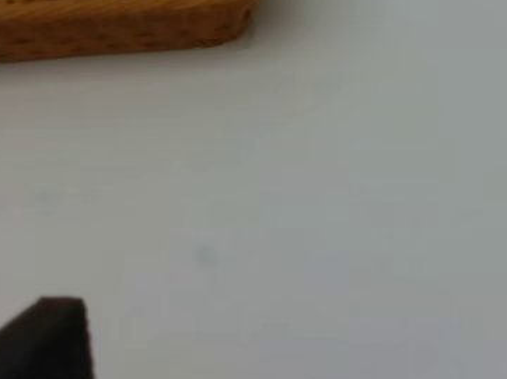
Which way is the tan basket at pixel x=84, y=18 from the gripper, left or right? -> left
How far ahead of your fingertips is the tan basket, counting only the way the gripper faces? -> 14.6 inches
